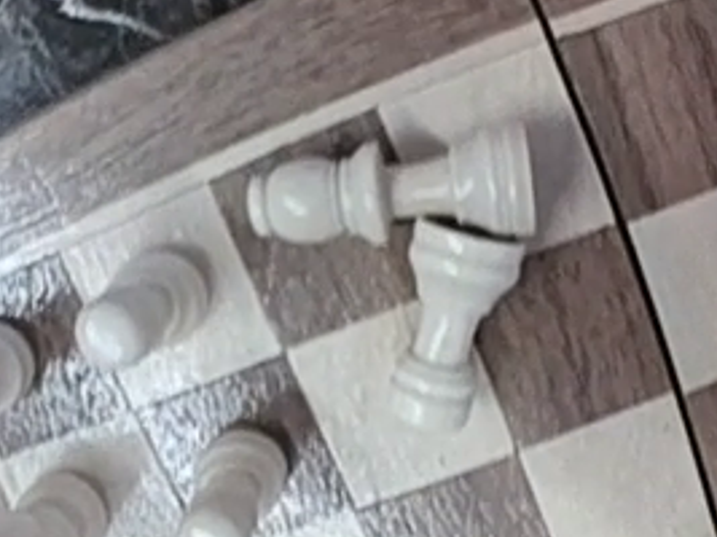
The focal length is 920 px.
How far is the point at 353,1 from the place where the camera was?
0.139 m

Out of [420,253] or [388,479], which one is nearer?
[420,253]

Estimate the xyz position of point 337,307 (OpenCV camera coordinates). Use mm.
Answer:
(-3, 6, 149)

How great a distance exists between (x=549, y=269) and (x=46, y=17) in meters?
0.107

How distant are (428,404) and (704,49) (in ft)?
0.231

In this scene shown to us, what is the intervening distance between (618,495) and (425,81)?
7.7 centimetres

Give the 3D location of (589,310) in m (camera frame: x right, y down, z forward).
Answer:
(0.037, 0.007, 0.145)

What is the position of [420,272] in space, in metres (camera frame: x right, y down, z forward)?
(0.009, 0.001, 0.135)

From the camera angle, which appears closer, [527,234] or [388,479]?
[527,234]

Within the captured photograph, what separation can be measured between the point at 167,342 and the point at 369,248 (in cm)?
3.6

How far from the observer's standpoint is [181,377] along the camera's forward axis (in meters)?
0.154

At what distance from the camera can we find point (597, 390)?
0.148 m

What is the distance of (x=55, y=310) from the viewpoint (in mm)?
154

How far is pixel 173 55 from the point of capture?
0.144 metres

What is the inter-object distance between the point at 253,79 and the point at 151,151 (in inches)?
0.81

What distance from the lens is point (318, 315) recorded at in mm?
150

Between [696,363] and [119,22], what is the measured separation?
4.80 inches

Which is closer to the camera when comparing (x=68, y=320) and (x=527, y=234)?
(x=527, y=234)

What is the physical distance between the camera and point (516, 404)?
5.89 inches

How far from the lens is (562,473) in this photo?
0.496 feet

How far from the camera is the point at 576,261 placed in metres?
0.144
